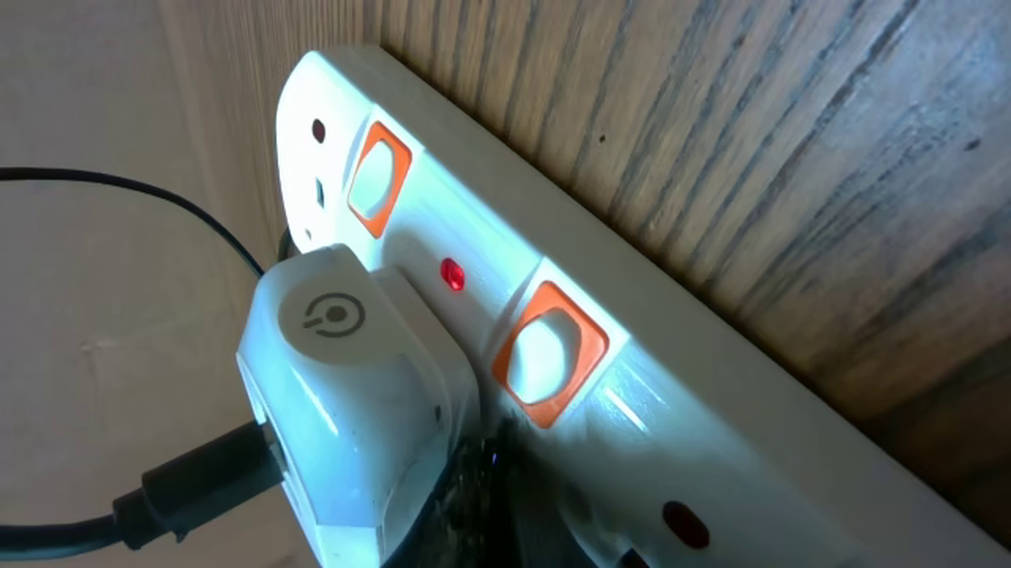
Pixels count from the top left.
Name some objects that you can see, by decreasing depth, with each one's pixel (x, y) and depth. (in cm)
- black cable: [185, 493]; 8.0 cm
- white plug adapter: [365, 396]; 7.7 cm
- white power strip: [675, 439]; 7.0 cm

